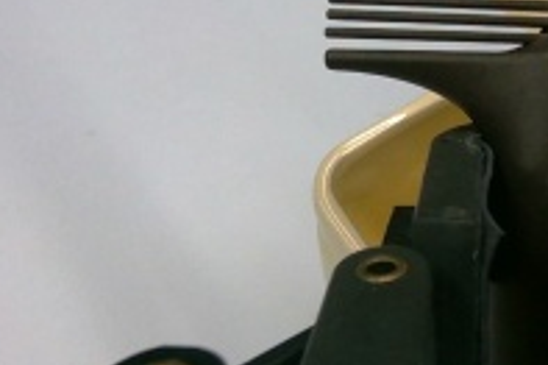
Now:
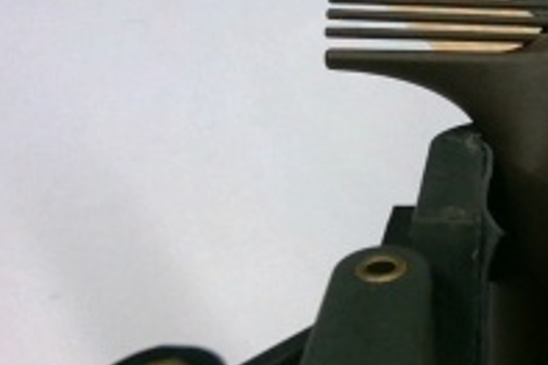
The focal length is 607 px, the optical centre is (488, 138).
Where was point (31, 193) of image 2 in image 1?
[65, 47]
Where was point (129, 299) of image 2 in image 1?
[160, 136]
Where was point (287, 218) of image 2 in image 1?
[295, 78]
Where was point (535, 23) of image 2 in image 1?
moved
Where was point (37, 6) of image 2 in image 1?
out of view
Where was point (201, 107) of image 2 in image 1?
out of view
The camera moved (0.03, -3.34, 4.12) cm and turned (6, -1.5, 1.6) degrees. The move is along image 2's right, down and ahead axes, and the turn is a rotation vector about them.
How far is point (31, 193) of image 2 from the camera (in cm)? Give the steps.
Same point in image 1: (65, 47)
Lens distortion: small
Corrected for the turn = (65, 47) rotated by (-6, 1.5, -1.6) degrees = (90, 124)
Parallax in y = 124 − 193 = -69 px
Pixels from centre = 124 − 138 = -14 px
Depth = (focal length × move down − pixels from centre × move ahead) / parallax = (607 × (-3.34) − (-14) × 4.12) / (-69) = (-2027.38 − (-57.68)) / (-69) = -1969.7 / (-69) = 28.5 cm
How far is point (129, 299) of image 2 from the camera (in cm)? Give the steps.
Same point in image 1: (160, 136)
Lens distortion: small
Corrected for the turn = (160, 136) rotated by (-6, 1.5, -1.6) degrees = (179, 208)
Parallax in y = 208 − 299 = -91 px
Pixels from centre = 208 − 138 = 70 px
Depth = (focal length × move down − pixels from centre × move ahead) / parallax = (607 × (-3.34) − 70 × 4.12) / (-91) = (-2027.38 − 288.4) / (-91) = -2315.78 / (-91) = 25.4 cm
